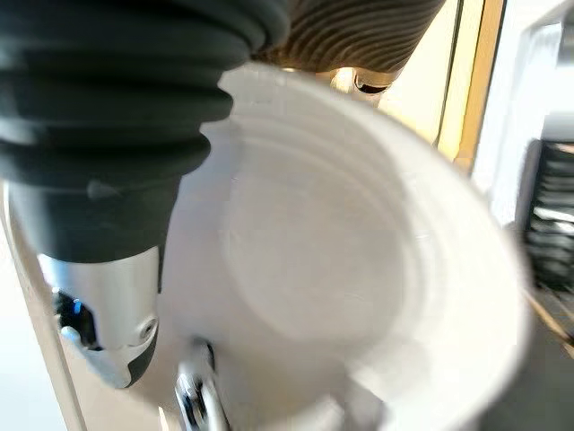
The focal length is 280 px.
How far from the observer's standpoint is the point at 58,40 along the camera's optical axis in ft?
0.321

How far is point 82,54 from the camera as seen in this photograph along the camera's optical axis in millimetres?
103

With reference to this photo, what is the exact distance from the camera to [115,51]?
106mm

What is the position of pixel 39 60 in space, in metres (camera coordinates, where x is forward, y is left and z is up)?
(0.101, 0.085, 0.061)

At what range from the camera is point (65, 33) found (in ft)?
0.320

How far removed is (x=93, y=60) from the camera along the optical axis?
0.349 ft

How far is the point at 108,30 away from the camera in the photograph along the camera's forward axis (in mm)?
101

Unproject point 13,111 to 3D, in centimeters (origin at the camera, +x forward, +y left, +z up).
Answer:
(11.2, 10.4, 4.7)

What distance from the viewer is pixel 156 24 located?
0.106 m

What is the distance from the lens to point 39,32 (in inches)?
3.75

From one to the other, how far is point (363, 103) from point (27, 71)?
0.541 feet

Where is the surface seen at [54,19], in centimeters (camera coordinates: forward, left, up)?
(9.4, 7.4, 7.0)

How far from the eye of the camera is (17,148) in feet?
0.398
